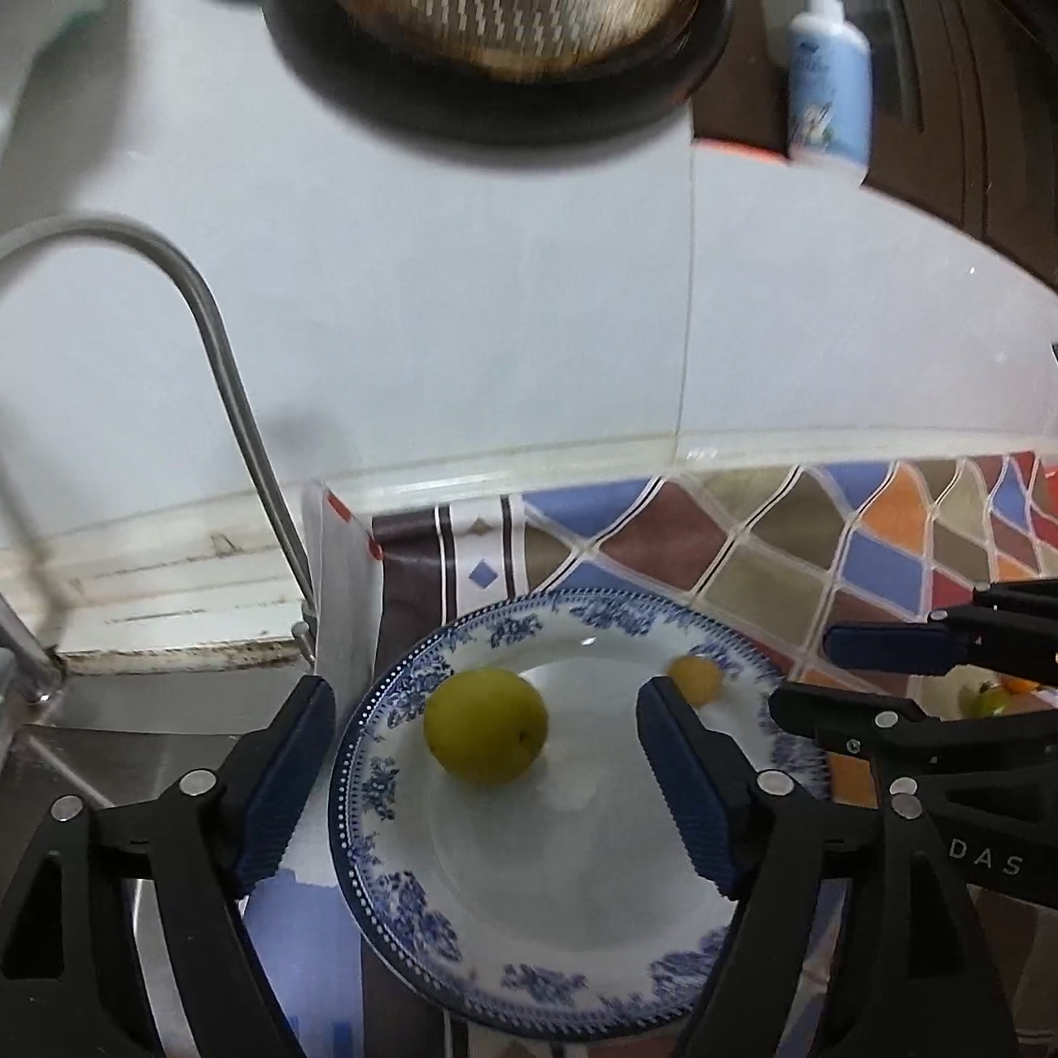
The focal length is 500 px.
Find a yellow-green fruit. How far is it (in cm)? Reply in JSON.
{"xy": [486, 727], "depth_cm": 17.9}
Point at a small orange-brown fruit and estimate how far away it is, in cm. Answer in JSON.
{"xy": [696, 680], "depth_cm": 20.8}
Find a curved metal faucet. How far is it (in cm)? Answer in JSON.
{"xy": [224, 391], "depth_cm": 15.6}
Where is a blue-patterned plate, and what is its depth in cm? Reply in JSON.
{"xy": [403, 888], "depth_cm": 15.9}
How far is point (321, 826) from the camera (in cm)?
17.6
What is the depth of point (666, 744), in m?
0.097
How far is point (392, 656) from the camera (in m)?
0.254
